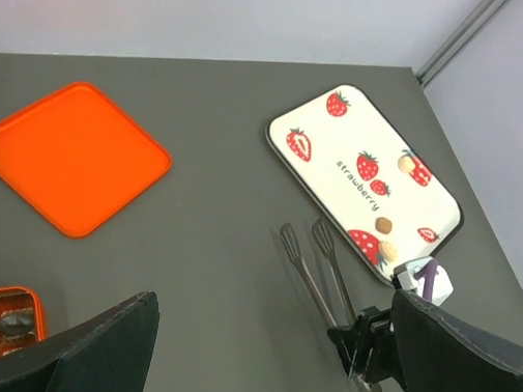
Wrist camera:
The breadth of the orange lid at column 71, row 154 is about 18.9cm.
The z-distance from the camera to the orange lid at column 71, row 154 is 54.4cm.
